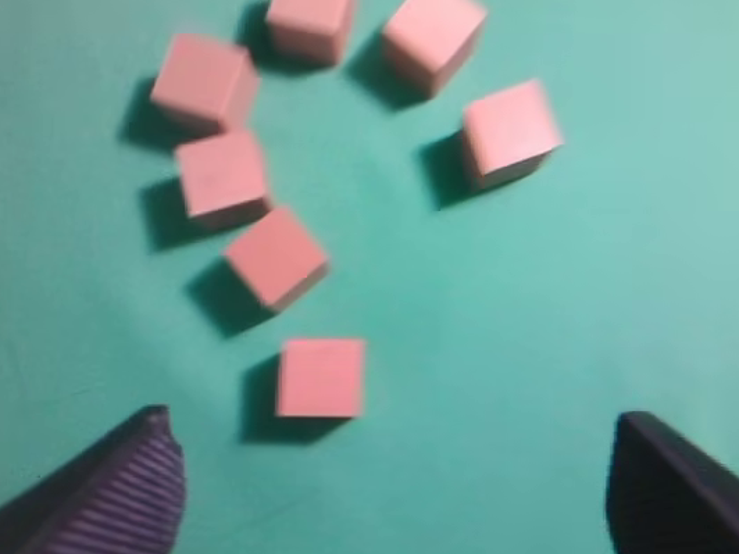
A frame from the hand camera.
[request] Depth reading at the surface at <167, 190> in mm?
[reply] 312 mm
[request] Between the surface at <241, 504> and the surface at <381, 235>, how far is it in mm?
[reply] 129 mm
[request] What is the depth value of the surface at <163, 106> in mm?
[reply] 289 mm
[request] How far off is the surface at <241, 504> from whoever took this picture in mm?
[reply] 293 mm
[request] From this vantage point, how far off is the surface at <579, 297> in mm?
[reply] 305 mm
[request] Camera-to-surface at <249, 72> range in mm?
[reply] 297 mm
